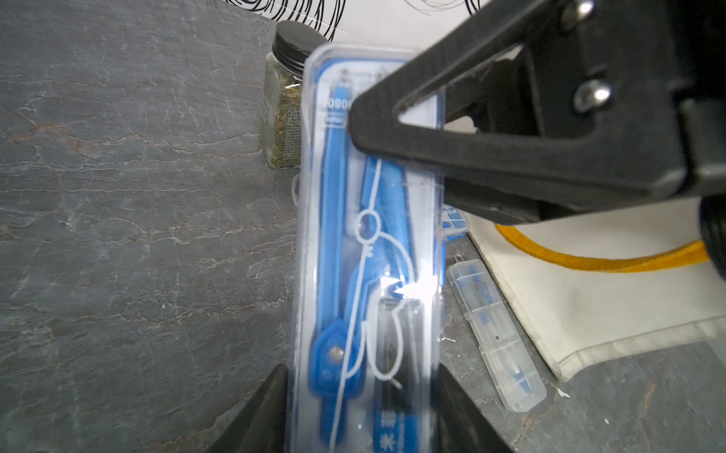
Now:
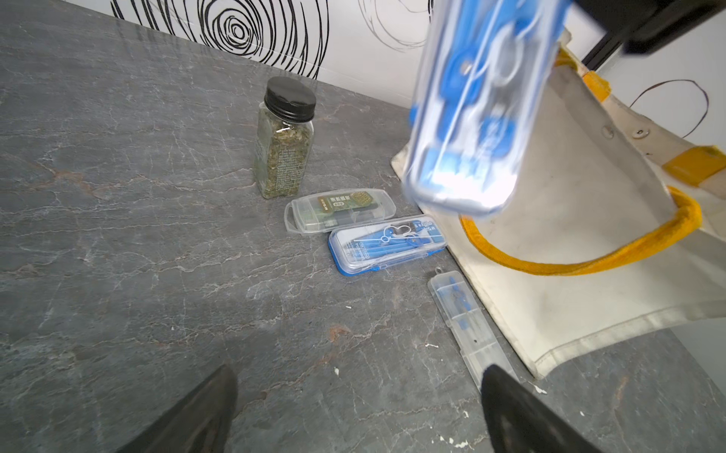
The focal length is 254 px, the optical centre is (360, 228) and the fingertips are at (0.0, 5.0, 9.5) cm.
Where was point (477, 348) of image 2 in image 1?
[499, 345]
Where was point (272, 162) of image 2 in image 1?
[280, 125]
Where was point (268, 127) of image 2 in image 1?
[276, 81]
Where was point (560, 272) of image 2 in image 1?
[604, 268]
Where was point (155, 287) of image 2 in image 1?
[145, 259]
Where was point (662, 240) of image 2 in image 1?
out of view
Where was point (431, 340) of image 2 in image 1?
[447, 334]
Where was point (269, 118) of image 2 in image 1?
[278, 71]
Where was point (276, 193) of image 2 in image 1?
[284, 163]
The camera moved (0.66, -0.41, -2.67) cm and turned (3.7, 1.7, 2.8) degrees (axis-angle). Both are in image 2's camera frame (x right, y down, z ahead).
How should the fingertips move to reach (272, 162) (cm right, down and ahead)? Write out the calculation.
Same point in image 1: (280, 125)
Lens distortion: small, but non-square pixels can throw off triangulation
Depth ≈ 23.9 cm
Right of the camera ≈ -8.3 cm
Down from the camera ≈ -5.9 cm
Offset = (right, down, depth) − fingertips = (-8.3, -5.9, 23.9) − (0.0, 5.0, 9.5) = (-8.3, -10.9, 14.4) cm
If I closed now, would that point be between the fingertips? no
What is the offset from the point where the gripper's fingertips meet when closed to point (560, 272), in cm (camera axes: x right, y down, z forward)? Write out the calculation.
Same point in image 1: (604, 268)
Lens distortion: small
Corrected for the turn = (604, 268) rotated by (-3.7, -1.7, -2.8) degrees = (594, 272)
Shift in x = 594 − 560 = 34 px
Pixels from centre = 594 − 360 = 234 px
Depth = (focal length × move right − pixels from centre × move ahead) ÷ shift = (254 × 0.66 − 234 × (-2.67)) ÷ 34 = (167.64 − (-624.78)) ÷ 34 = 792.42 ÷ 34 = 23.3 cm
Right of the camera ≈ 18.3 cm
Down from the camera ≈ 3.7 cm
Offset = (right, down, depth) − fingertips = (18.3, 3.7, 23.3) − (0.0, 5.0, 9.5) = (18.3, -1.3, 13.8) cm
If I closed now, would that point be between the fingertips? no
